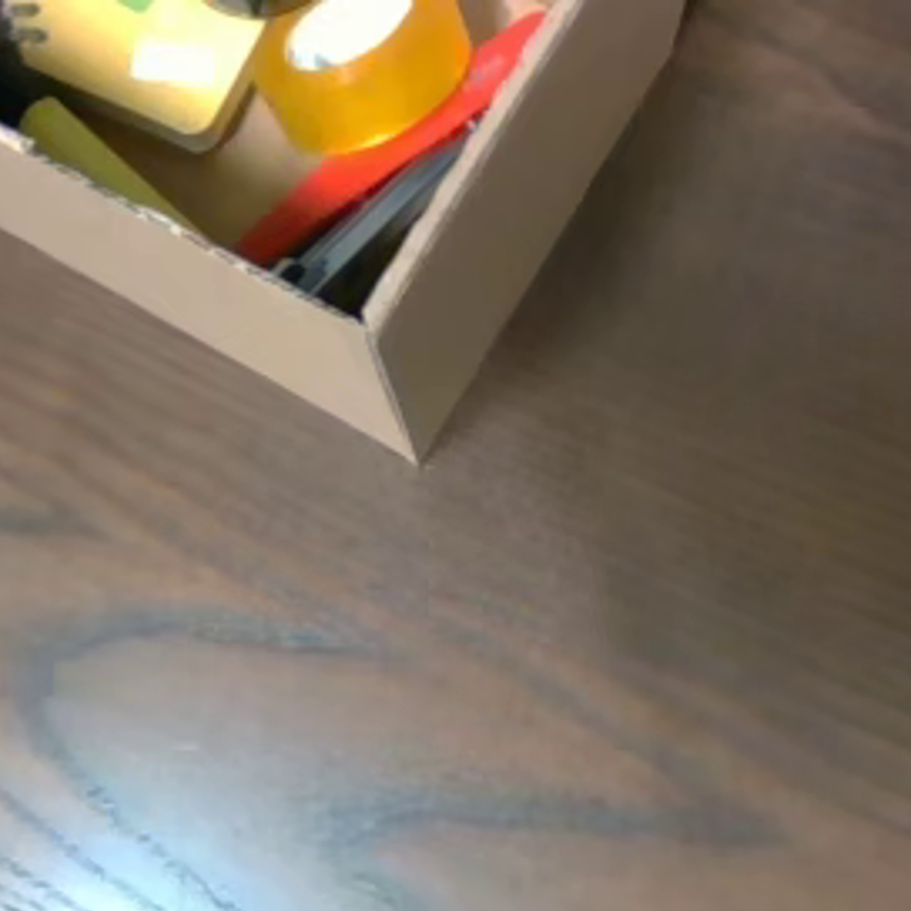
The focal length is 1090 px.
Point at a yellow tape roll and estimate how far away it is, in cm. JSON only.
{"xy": [363, 61], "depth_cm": 25.8}
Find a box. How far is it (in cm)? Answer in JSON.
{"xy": [380, 366], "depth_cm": 20.9}
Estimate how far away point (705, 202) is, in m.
0.288
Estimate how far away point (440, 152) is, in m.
0.273
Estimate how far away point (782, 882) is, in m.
0.266
